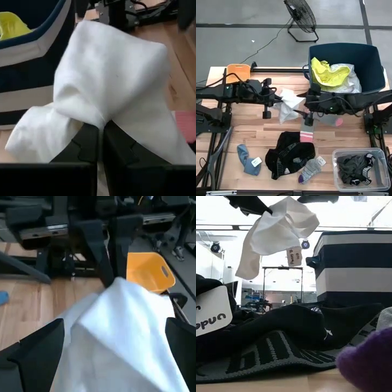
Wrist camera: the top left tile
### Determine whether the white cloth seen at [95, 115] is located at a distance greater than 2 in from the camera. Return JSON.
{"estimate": true}

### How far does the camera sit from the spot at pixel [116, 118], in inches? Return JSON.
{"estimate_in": 4.3}

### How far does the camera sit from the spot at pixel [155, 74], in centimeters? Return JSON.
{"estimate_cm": 11.1}

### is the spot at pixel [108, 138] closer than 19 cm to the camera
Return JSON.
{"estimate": true}

